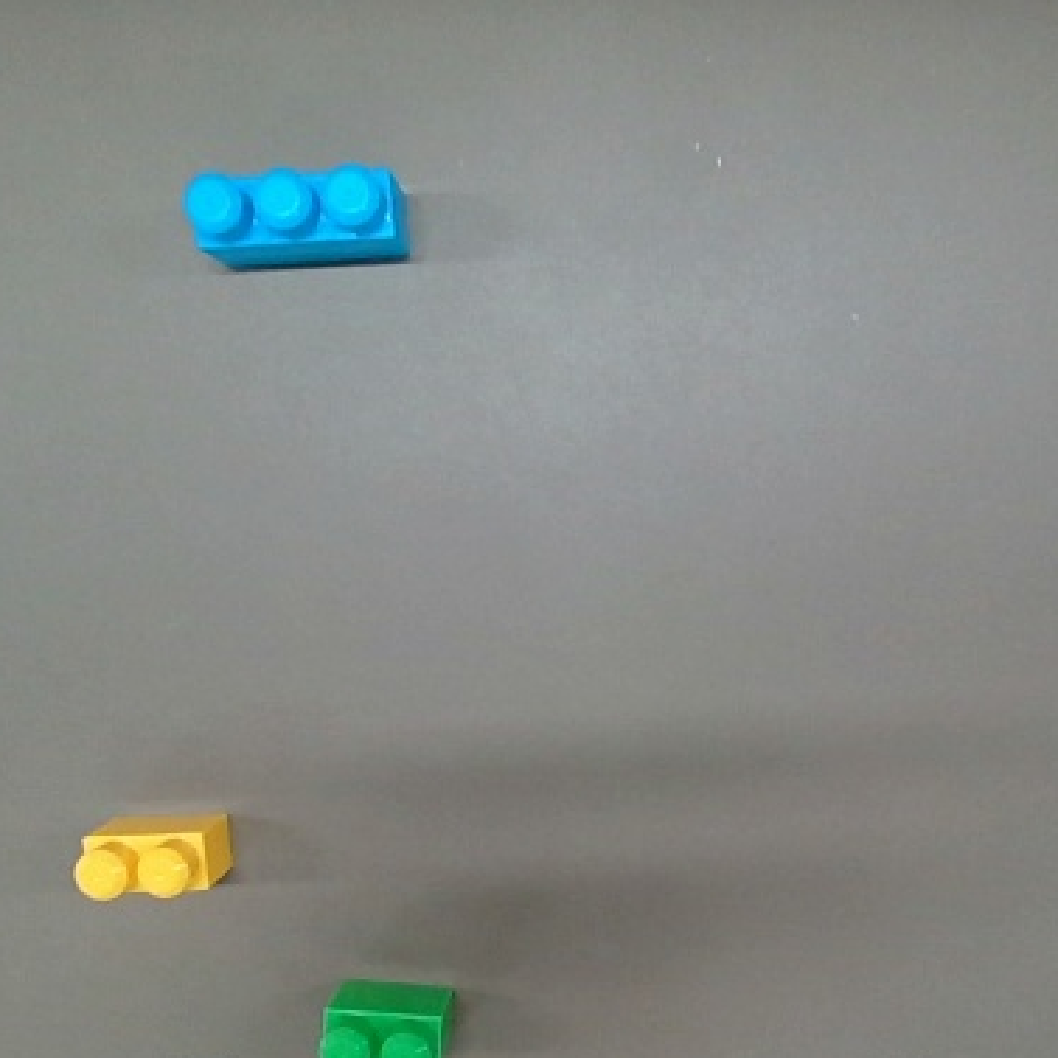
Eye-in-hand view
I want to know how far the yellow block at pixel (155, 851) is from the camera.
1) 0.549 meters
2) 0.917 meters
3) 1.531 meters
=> 1
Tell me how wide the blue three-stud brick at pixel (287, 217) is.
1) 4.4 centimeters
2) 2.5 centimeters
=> 1
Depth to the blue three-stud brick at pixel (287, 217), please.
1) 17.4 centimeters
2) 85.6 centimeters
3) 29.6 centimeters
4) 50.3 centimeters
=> 4
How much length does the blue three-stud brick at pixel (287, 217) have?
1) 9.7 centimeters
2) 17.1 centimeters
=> 1
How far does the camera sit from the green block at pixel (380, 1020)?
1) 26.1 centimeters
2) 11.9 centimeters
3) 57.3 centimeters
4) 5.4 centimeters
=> 3
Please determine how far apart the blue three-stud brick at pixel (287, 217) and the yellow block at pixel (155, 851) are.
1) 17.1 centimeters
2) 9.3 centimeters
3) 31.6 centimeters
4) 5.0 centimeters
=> 3
